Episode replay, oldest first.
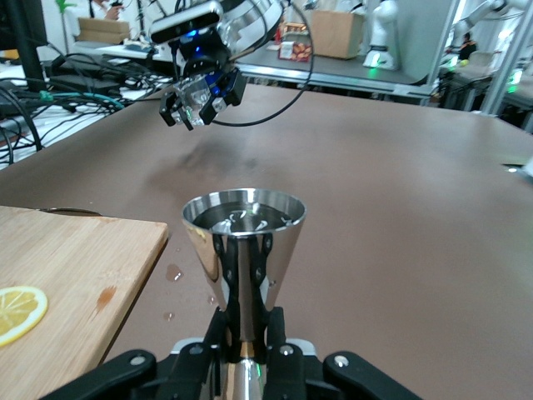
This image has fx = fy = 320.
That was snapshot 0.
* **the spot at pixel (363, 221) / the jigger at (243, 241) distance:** 15.3 inches.
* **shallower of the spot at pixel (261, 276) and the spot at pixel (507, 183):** The spot at pixel (261, 276).
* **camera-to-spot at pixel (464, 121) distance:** 43.9 inches.
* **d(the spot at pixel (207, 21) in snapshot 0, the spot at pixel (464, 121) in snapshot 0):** 40.6 inches.
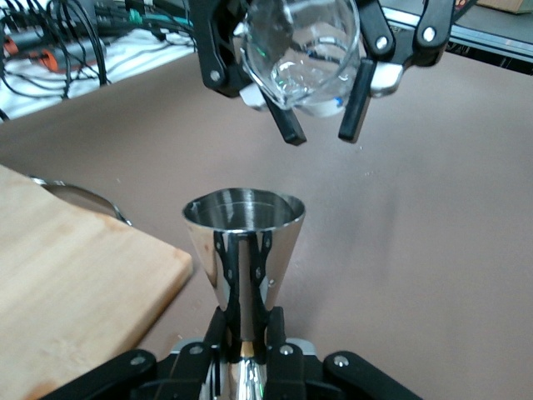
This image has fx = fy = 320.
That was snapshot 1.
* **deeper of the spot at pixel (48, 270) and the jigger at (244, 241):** The spot at pixel (48, 270).
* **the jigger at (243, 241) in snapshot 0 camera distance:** 4.0 inches.
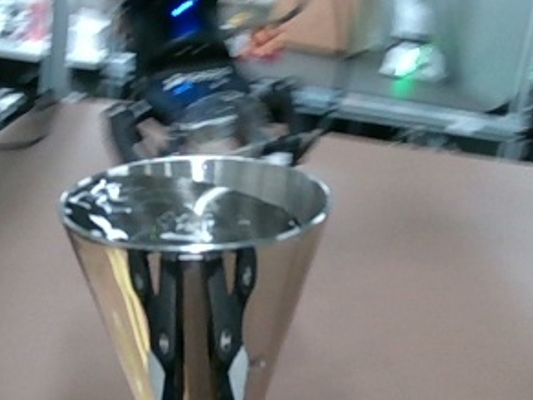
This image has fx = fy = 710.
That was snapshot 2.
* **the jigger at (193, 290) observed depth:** 4.1 inches.
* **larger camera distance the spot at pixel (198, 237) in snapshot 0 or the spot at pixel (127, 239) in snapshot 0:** The spot at pixel (127, 239) in snapshot 0.
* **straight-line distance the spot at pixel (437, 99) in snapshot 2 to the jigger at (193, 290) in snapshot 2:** 89.8 inches.
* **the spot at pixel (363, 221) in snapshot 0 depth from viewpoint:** 18.2 inches.
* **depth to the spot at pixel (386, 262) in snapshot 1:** 11.5 inches.
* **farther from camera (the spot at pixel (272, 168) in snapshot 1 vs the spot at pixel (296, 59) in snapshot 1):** The spot at pixel (272, 168) in snapshot 1.
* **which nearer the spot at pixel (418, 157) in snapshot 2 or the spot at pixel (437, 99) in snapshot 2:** The spot at pixel (418, 157) in snapshot 2.
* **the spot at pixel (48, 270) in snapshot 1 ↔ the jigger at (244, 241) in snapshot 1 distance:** 7.2 inches.
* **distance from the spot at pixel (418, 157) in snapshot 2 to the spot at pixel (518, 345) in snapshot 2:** 29.8 inches.
